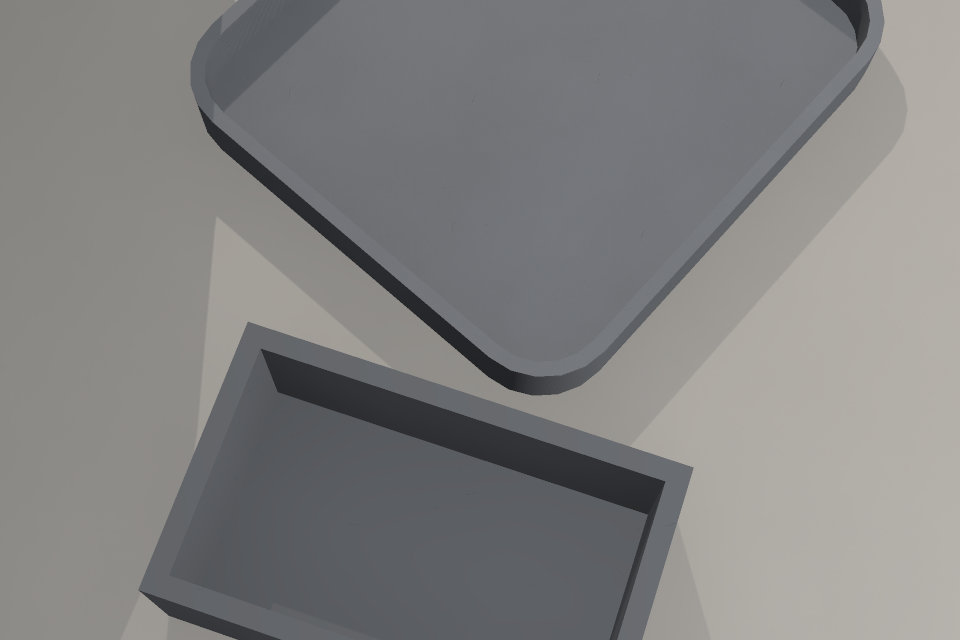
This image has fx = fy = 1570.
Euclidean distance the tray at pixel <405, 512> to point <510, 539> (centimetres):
3
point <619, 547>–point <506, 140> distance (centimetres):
15
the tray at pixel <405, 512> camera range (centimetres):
50
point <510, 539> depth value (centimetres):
50
